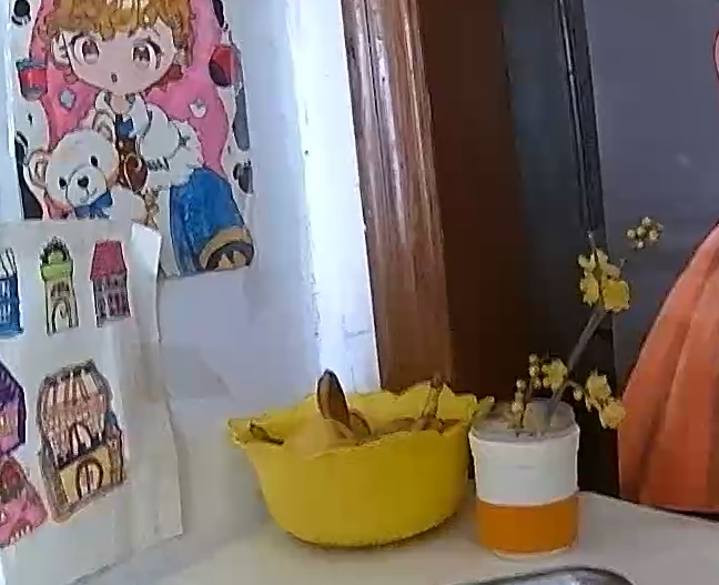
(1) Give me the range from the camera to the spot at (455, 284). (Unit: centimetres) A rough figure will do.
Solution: ~79 cm
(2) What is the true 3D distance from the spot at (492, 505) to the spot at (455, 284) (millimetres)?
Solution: ~255 mm
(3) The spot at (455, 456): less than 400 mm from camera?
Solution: No
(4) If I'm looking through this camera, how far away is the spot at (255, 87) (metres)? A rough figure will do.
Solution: ~0.77 m
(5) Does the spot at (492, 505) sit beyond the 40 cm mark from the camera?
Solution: Yes
